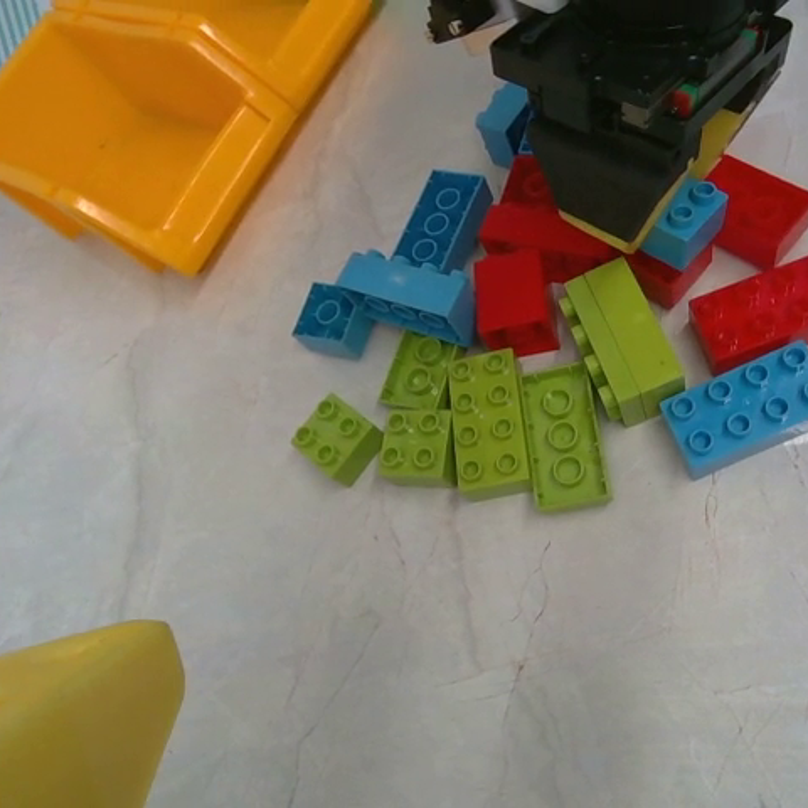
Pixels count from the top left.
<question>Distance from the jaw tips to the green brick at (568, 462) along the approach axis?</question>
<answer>0.179 meters</answer>
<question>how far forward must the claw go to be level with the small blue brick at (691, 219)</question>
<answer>0.200 meters</answer>
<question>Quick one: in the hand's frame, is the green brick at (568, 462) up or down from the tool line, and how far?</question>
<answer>down: 0.075 meters</answer>
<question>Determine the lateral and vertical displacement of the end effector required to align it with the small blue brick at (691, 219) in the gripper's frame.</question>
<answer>right: 0.074 meters, then up: 0.024 meters</answer>
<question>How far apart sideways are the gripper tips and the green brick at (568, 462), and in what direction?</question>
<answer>right: 0.027 meters</answer>
